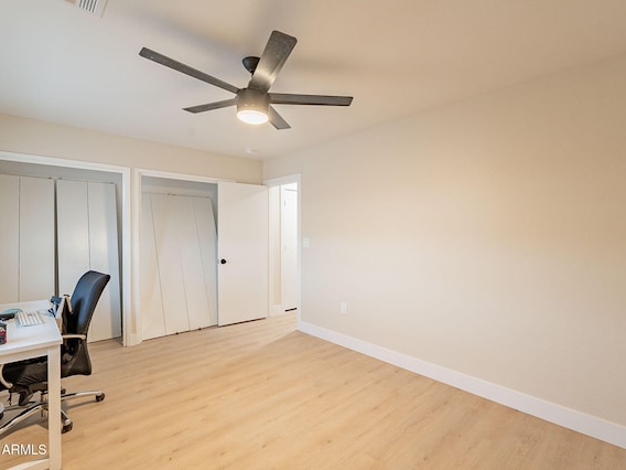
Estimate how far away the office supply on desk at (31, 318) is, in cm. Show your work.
Edges: (14, 318), (43, 318)
True span ~ 20.0 cm
Apparent span = 43 - 14 = 29 px
Focal length ~ 310 px
Depth = focal length * true span / apparent span = 310 * 20.0 / 29 = 213.8 cm
